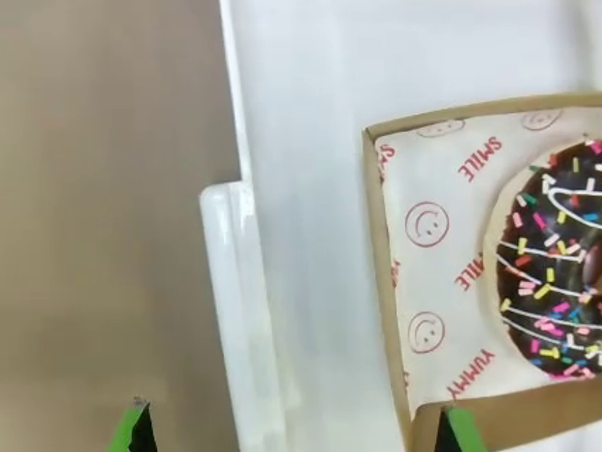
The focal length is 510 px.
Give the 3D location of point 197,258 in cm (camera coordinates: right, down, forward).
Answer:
(-4.3, 1.3, 21.1)

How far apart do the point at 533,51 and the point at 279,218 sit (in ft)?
0.413

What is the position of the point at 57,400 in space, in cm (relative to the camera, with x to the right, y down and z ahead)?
(-11.8, 8.3, 22.0)

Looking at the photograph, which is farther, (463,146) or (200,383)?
(200,383)

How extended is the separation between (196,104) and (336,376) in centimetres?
12.7

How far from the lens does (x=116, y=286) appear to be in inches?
8.34

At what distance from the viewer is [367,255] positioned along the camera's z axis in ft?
0.662

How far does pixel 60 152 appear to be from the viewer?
20.3 centimetres

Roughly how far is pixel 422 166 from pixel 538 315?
72 mm

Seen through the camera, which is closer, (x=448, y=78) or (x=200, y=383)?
(x=448, y=78)

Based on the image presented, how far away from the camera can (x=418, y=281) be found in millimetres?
204

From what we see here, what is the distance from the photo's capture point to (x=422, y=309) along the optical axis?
8.11 inches

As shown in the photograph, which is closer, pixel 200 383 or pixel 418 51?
pixel 418 51

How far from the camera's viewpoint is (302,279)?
0.202 metres

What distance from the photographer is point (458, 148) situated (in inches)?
7.71

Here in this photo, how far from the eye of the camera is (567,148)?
177 millimetres

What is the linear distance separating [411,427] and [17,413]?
0.193 meters

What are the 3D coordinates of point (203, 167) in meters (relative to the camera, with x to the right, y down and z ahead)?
(-0.039, -0.024, 0.205)

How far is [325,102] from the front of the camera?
192 mm

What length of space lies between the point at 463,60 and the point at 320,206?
8.2 cm

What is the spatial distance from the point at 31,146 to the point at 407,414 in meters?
0.198
